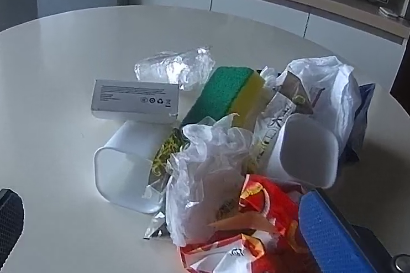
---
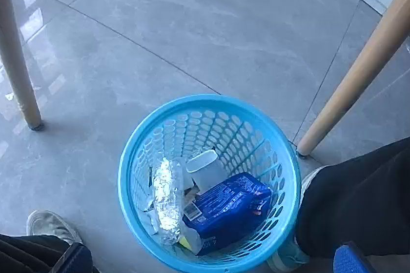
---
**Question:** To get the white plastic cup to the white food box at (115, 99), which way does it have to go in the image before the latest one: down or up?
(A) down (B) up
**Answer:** B

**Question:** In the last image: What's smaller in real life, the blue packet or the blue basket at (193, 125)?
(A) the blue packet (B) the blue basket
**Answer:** A

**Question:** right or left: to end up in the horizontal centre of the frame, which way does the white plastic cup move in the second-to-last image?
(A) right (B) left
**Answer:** A

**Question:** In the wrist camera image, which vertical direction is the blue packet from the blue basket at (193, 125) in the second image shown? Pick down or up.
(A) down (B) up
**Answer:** A

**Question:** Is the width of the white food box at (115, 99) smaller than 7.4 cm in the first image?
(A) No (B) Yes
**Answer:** B

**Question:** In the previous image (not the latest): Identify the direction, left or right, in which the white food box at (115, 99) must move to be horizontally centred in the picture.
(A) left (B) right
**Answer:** B

